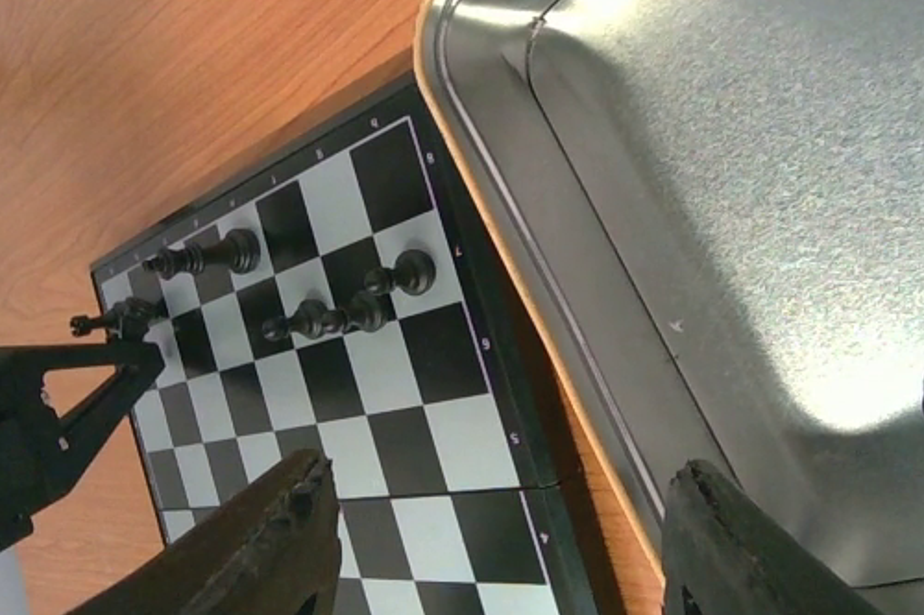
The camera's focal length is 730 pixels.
Would the silver foil tray seen at (754, 74) remain out ahead of the end effector after it moves 0.061m forward? Reply YES or NO.
YES

The board seen at (464, 584) is how far from the camera?
0.255m

Tell me the horizontal and vertical moves to align the end effector with the silver foil tray seen at (754, 74).
right: 0.063m / up: 0.024m

